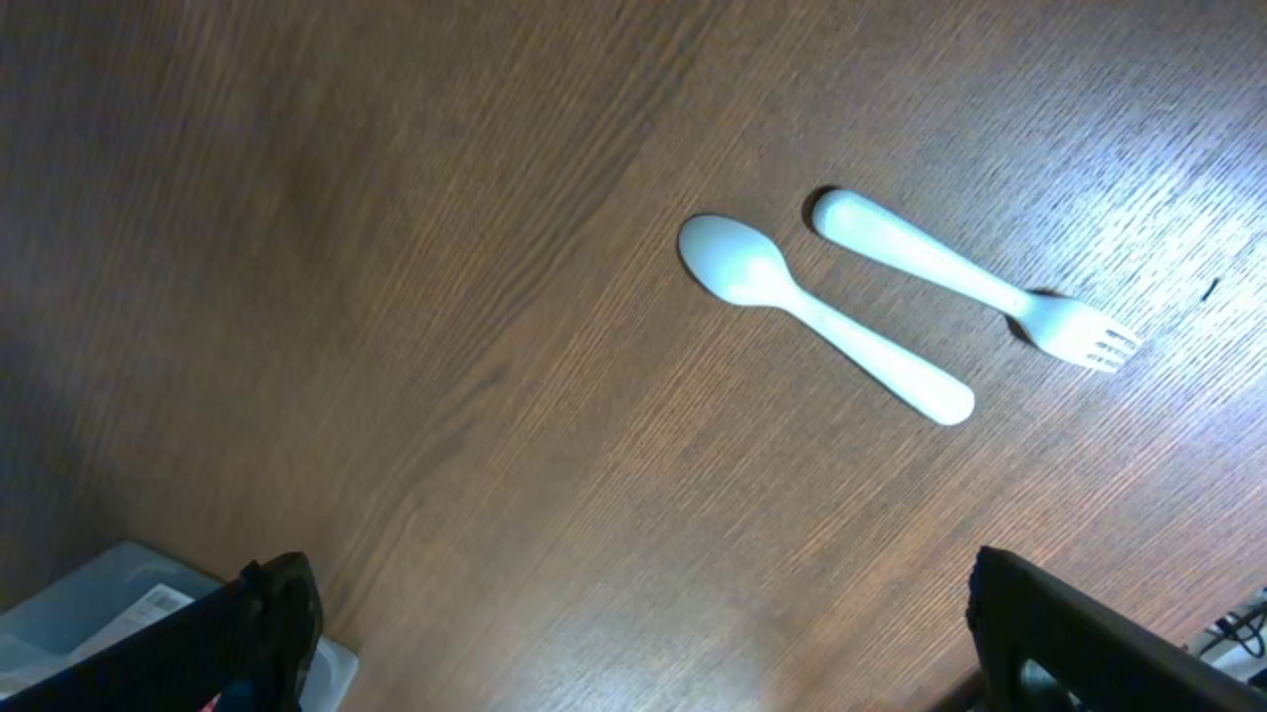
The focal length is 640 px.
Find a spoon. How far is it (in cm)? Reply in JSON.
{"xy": [733, 258], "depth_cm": 28.2}
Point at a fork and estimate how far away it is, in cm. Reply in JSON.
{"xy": [1072, 329], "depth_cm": 27.7}
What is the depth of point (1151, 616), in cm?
33.4
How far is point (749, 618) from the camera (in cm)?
36.0
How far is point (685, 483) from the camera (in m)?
0.335
